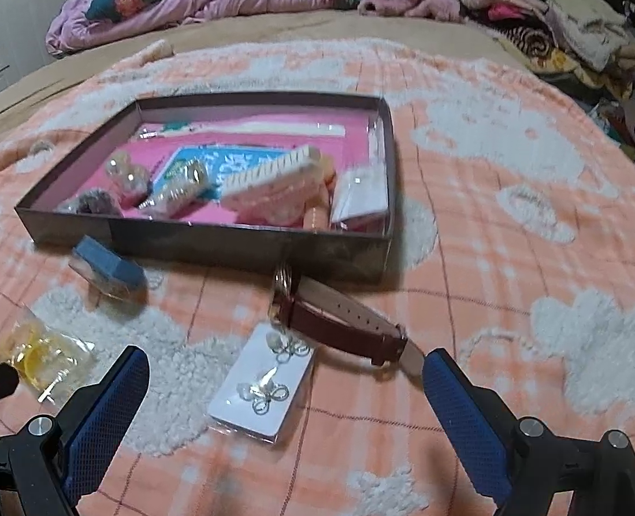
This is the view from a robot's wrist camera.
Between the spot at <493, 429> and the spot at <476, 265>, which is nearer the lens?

The spot at <493, 429>.

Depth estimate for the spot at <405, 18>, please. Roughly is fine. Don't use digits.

One hundred eleven centimetres.

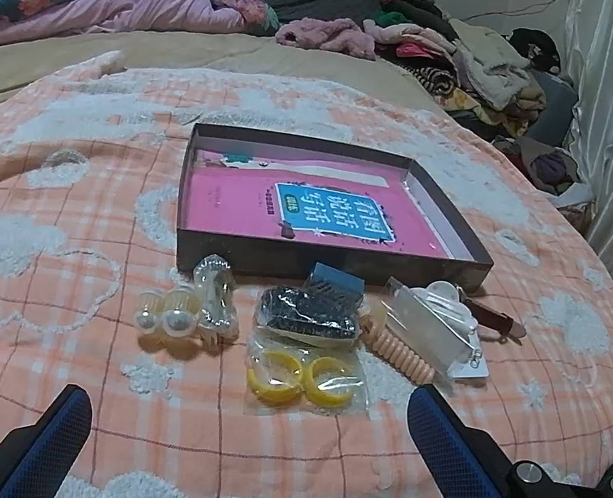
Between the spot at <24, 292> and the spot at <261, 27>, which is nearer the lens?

The spot at <24, 292>.

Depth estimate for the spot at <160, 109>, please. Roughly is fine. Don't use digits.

Fifty-five centimetres.

